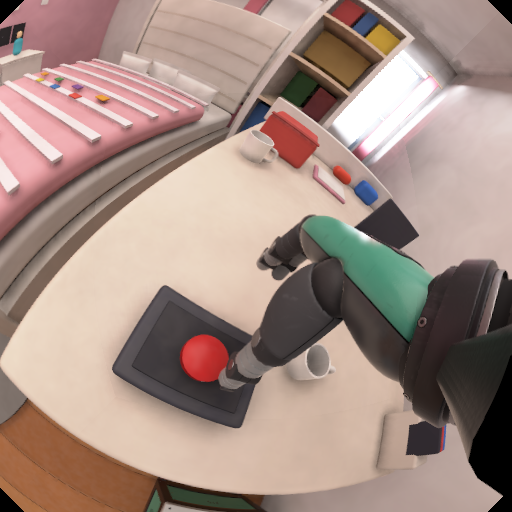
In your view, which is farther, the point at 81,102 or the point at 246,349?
the point at 81,102

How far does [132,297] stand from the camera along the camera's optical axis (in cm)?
27.9

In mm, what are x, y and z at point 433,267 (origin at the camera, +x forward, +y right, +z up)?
(767, 880, -57)

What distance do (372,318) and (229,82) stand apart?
2254mm

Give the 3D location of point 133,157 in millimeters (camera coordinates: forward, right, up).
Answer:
(841, -618, 497)

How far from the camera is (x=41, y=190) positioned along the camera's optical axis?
0.402m

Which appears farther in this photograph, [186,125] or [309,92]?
[309,92]

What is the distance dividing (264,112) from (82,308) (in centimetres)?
151.8

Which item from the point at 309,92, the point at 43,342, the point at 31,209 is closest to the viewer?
the point at 43,342

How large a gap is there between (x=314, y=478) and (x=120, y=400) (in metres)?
0.392

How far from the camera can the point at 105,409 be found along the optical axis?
170 millimetres

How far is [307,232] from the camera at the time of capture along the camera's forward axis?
136mm

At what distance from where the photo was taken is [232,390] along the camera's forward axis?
0.500ft

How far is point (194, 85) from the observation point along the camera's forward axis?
1.295 meters

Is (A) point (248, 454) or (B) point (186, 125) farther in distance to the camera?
(B) point (186, 125)

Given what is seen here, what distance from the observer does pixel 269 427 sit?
10.65 inches

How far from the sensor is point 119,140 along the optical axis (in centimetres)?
67.3

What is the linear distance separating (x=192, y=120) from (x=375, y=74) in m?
1.227

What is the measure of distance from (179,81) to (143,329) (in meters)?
2.008

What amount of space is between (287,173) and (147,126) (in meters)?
0.735

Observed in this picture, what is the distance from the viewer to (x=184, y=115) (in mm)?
1033

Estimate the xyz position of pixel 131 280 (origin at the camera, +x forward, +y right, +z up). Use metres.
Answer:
(0.291, -0.199, -0.039)

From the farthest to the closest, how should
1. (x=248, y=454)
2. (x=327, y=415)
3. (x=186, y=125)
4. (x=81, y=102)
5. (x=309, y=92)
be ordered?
(x=309, y=92), (x=186, y=125), (x=81, y=102), (x=327, y=415), (x=248, y=454)
